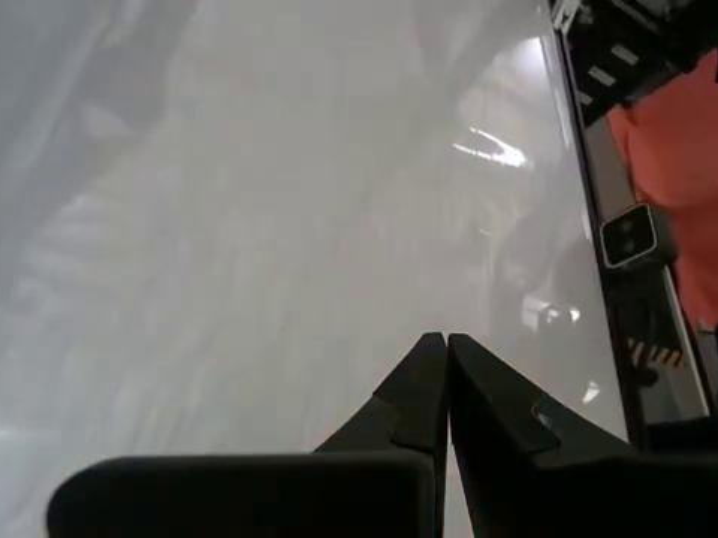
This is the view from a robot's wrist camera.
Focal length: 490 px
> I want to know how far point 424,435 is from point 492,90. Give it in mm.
421 mm
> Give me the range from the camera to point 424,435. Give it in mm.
61 mm
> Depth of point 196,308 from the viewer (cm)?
22.9 cm
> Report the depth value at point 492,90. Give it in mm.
425 mm
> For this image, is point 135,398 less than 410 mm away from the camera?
Yes
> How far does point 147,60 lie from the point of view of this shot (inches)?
11.1 in
